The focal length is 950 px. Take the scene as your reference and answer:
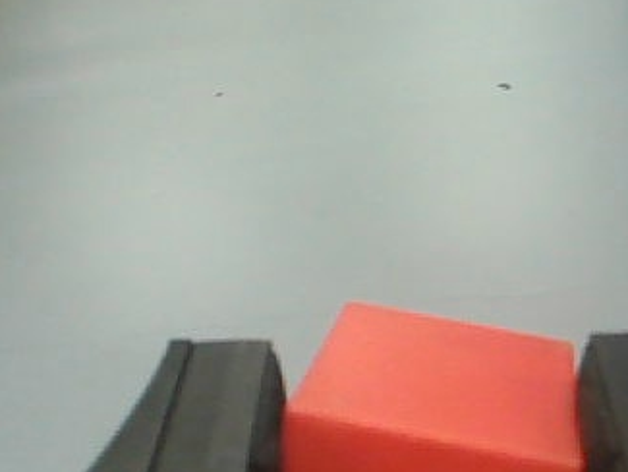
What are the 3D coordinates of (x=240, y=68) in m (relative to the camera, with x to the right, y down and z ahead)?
(-0.189, -0.431, 2.479)

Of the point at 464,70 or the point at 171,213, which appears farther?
the point at 464,70

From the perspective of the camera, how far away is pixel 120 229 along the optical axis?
6.546ft

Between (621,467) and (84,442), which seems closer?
(621,467)

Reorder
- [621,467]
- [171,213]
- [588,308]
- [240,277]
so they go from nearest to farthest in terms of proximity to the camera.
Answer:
[621,467] < [588,308] < [240,277] < [171,213]

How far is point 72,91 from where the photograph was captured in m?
2.545

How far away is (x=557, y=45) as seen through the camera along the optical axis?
88.67 inches

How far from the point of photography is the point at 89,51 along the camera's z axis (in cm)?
273.2

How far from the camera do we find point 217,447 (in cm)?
10.3

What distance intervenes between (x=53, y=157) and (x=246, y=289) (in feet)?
2.484

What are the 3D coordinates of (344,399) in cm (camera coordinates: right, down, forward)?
(0.4, 1.9, 11.2)

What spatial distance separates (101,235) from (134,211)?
0.086m

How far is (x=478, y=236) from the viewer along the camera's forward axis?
1741mm

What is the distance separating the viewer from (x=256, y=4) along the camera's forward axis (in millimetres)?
2799

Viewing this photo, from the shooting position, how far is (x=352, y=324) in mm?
129

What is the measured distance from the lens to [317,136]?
6.998 ft

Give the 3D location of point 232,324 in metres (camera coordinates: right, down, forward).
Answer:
(-0.136, 0.148, 1.694)

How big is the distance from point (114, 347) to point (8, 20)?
1.679 metres

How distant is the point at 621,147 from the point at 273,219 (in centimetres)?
71.0

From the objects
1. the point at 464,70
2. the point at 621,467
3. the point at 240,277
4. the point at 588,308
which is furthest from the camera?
the point at 464,70

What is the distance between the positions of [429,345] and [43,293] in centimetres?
182.6

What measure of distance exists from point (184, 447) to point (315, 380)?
20mm

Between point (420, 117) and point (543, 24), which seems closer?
point (420, 117)
